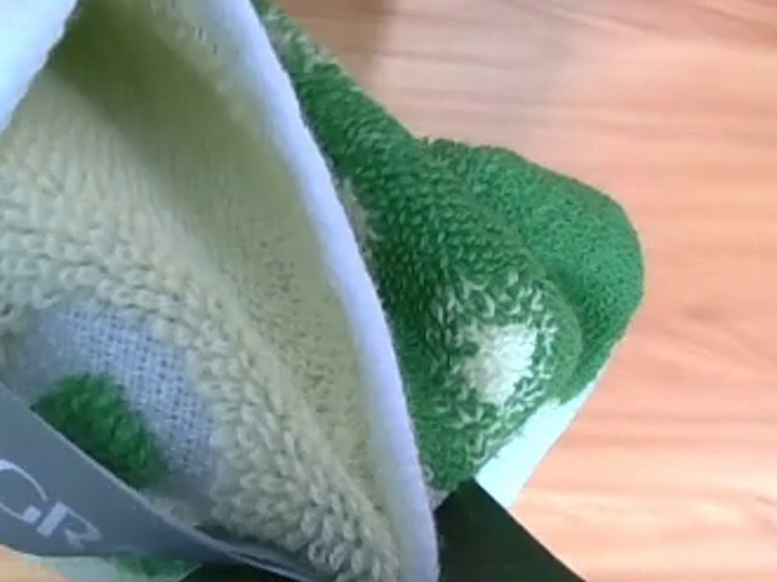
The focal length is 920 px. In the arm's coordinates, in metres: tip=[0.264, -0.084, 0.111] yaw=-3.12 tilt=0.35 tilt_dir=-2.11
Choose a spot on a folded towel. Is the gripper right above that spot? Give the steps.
Folded towel: at (147, 210)
Where the gripper would land: (316, 149)
Offset right in the image: about -0.030 m
Offset up in the image: about 0.055 m (as if seen from straight overhead; perspective puts the point's pixel below the landing spot)
Image right, in the arm's axes = (cos(yaw), sin(yaw)) = (cos(-3.12), sin(-3.12)) = (-1.000, -0.022)
Image up, in the arm's axes = (-sin(yaw), cos(yaw)) = (0.022, -1.000)
Move = offset right * image right + offset up * image up = -0.030 * (-1.000, -0.022) + 0.055 * (0.022, -1.000) = (0.031, -0.054) m
Target = tip + move = (0.264, -0.084) + (0.031, -0.054) = (0.295, -0.138) m
Length of the move = sqrt(0.031^2 + (-0.054)^2) = 0.062 m
Lined up (within 0.02 m)? 0.062 >= 0.02, so no
